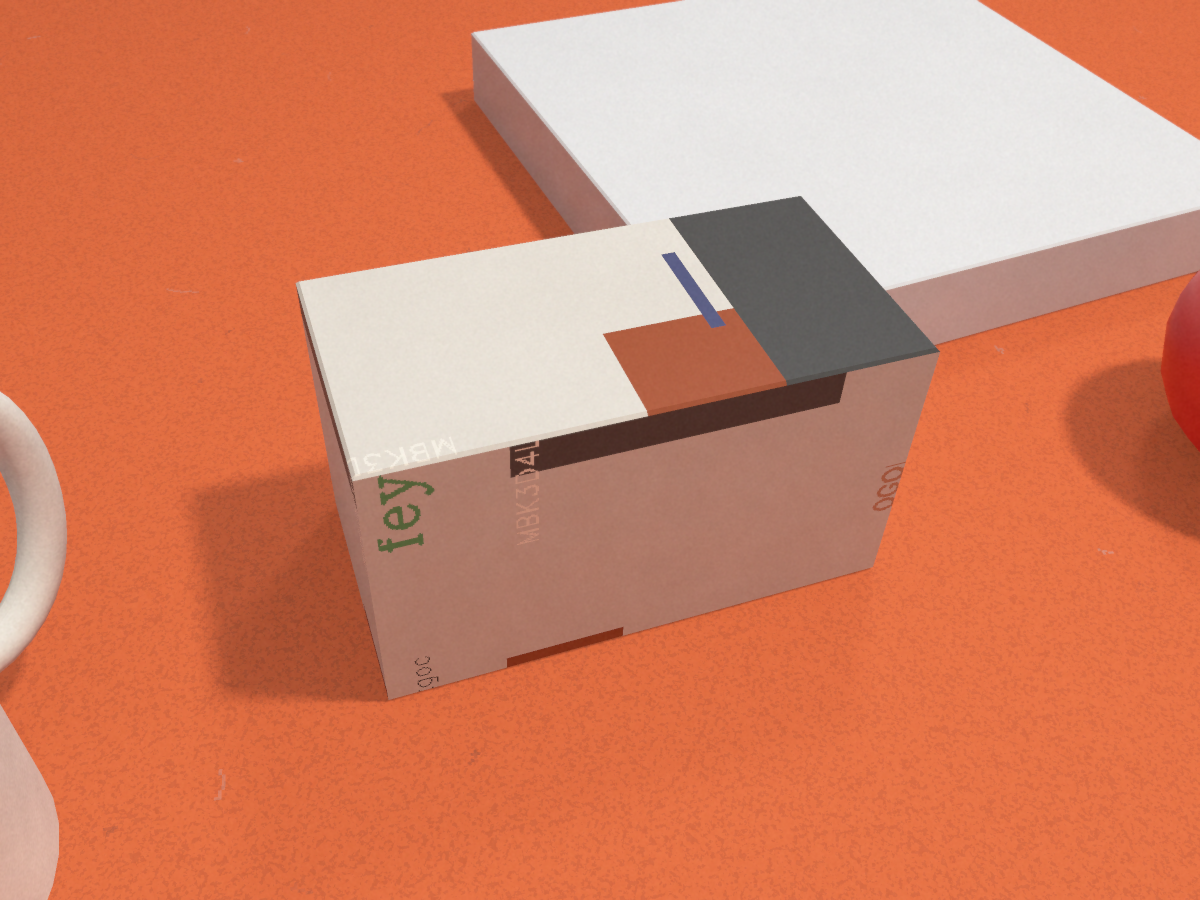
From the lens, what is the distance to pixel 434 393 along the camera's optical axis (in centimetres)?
23.8

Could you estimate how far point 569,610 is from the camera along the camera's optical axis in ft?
0.896

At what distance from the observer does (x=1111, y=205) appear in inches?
15.30

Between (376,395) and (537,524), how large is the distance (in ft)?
0.145

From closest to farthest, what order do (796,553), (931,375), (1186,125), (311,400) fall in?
(931,375) → (796,553) → (311,400) → (1186,125)

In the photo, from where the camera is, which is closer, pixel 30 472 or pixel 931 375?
pixel 30 472

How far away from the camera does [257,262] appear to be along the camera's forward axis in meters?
0.400

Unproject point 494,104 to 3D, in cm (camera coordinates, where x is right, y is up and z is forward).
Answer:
(-4.3, 14.1, 46.5)

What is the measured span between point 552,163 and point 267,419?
149 mm

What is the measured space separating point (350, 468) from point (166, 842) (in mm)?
95

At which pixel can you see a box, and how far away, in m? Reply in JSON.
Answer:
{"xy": [607, 431], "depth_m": 0.236}

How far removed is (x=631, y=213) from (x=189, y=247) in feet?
0.523

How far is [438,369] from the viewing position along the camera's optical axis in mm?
244

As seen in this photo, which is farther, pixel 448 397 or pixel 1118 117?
pixel 1118 117

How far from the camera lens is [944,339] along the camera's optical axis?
37.9cm

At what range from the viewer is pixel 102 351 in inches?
14.26

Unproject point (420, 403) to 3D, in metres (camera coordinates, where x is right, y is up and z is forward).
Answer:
(-0.037, 0.010, 0.236)

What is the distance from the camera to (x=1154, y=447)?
0.347 meters
